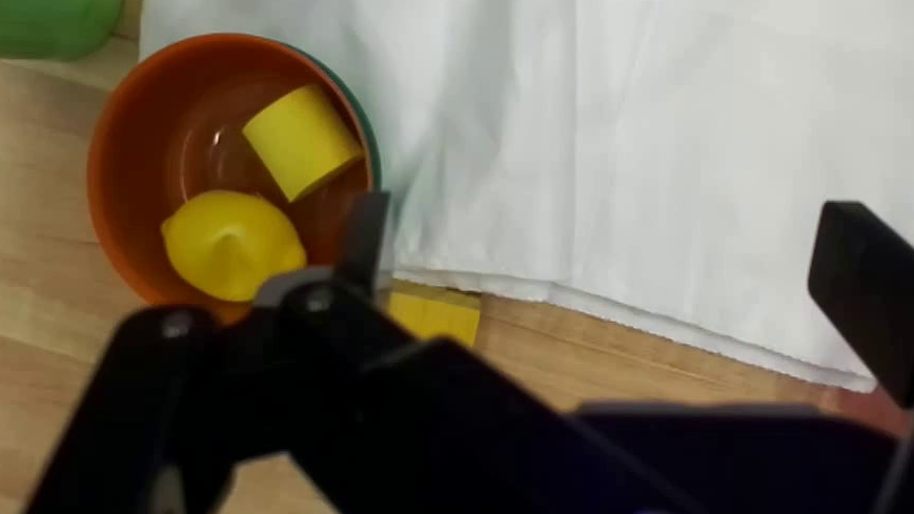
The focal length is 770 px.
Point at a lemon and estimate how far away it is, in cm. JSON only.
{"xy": [228, 247], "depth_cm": 30.6}
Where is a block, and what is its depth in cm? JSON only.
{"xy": [437, 312], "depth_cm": 32.2}
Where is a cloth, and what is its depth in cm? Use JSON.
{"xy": [685, 48], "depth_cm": 36.7}
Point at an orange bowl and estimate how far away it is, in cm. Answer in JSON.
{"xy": [140, 145], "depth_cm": 32.9}
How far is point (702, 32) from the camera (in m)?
0.366
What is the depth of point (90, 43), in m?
0.364
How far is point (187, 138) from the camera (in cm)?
34.6
